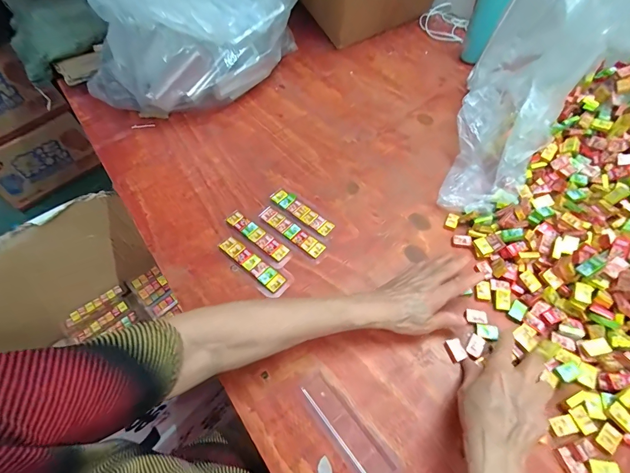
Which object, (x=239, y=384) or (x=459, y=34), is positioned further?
(x=459, y=34)

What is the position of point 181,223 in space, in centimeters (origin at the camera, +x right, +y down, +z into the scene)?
(-21.7, -2.2, 53.4)

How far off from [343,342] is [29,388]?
0.306 metres

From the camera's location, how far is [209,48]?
60.0cm

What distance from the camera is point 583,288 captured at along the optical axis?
1.339ft

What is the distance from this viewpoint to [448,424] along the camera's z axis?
14.19 inches

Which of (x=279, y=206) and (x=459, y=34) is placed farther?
(x=459, y=34)

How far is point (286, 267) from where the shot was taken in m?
0.478

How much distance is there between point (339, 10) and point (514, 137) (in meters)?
0.482

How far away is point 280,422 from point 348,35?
0.818 metres

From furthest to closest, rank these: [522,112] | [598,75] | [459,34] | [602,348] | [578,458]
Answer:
1. [459,34]
2. [598,75]
3. [522,112]
4. [602,348]
5. [578,458]

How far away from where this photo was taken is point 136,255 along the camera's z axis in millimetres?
806

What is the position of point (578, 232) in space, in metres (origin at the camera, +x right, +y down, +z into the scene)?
(0.349, -0.005, 0.432)

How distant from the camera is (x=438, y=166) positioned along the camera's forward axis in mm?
572

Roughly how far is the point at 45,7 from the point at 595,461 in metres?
1.325

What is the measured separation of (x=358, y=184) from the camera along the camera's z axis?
1.843ft

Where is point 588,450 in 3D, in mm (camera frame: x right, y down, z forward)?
(277, 217, 332)

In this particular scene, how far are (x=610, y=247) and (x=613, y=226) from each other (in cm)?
6.5

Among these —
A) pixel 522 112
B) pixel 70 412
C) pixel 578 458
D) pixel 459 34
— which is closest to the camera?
pixel 70 412

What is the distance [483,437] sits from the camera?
0.957 ft

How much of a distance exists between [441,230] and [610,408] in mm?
275

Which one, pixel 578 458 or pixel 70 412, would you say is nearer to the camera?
pixel 70 412

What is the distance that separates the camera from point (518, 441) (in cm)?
29.1
